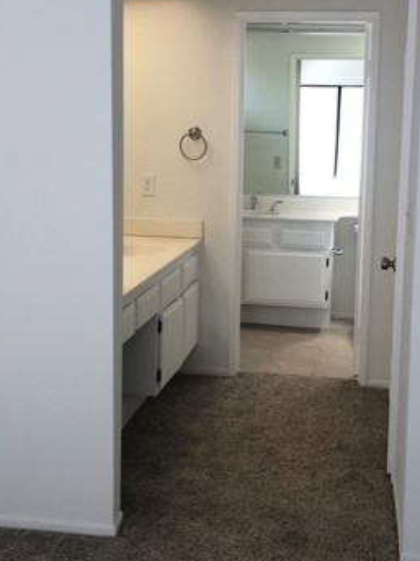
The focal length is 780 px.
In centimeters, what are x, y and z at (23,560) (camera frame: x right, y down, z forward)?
(-61, 92, 272)

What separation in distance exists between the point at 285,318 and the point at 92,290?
10.1 feet

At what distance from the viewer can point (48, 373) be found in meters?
2.80

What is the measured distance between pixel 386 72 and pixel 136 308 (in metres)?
1.88

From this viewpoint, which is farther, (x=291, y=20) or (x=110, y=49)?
(x=291, y=20)

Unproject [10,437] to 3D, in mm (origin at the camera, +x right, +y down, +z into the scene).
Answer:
(-703, 551, 2873)

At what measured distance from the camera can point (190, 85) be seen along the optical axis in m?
4.27

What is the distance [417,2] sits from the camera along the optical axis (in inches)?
109

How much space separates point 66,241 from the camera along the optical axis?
269 cm

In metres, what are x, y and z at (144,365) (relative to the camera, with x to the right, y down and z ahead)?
(-0.30, 0.39, 3.69)

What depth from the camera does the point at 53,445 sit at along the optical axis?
2.85 m

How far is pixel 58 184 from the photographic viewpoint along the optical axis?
265 centimetres

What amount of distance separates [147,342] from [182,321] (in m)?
0.43

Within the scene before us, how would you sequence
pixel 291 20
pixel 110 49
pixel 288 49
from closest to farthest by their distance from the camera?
pixel 110 49 → pixel 291 20 → pixel 288 49

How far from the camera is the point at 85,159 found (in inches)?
103

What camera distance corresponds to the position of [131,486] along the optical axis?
3.24 meters

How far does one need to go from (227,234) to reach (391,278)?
0.93 m

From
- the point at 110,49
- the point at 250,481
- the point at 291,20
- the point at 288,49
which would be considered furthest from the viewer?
the point at 288,49

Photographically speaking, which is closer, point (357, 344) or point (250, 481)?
point (250, 481)

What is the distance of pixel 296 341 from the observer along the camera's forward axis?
17.5 ft

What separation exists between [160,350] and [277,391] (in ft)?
3.03

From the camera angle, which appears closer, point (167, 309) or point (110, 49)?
point (110, 49)

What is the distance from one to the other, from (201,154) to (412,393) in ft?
7.11
